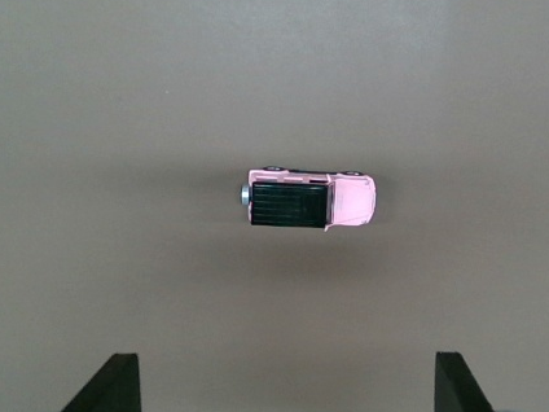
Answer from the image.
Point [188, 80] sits 494 mm from the camera.
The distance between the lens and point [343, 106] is 495 mm.
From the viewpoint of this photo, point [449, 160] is 504 mm away.
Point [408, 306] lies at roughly 546 mm from the camera.
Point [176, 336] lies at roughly 565 mm from the camera.
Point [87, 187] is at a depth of 526 mm.
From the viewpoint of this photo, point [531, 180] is 505 mm away.
